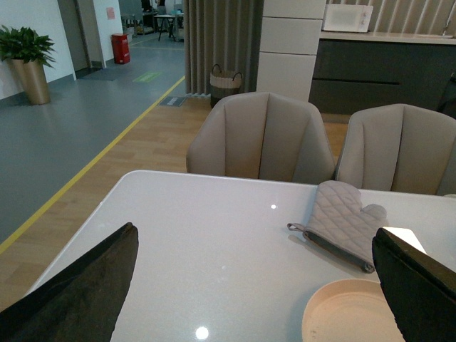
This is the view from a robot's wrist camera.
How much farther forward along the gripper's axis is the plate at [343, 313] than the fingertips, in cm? 19.4 centimetres ahead.
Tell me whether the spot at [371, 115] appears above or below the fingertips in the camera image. In the camera image, the spot at [371, 115] is above the fingertips.
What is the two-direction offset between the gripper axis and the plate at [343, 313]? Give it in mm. The in-plane displacement from the gripper axis to the plate at [343, 313] amounts to 171 millimetres to the right and 336 millimetres down.
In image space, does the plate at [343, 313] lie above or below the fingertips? The plate at [343, 313] appears below the fingertips in the image.
